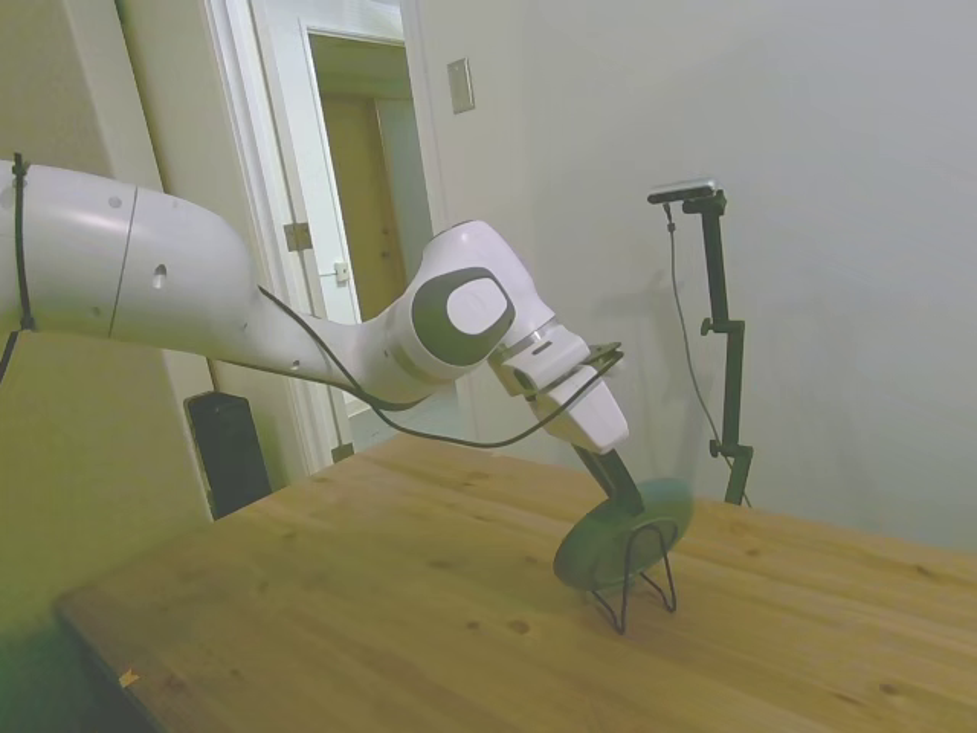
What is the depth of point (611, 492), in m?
0.666
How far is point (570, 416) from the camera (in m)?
0.542
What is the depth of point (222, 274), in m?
0.417
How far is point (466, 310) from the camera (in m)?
0.528
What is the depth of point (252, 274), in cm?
46.1
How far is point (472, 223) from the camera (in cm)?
59.2
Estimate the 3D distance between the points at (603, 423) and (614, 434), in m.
0.014
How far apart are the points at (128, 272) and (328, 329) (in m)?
0.218
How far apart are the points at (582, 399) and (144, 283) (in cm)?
35.3
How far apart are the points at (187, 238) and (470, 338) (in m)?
0.230
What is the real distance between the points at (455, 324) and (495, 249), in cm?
11.2
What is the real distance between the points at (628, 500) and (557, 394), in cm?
15.6
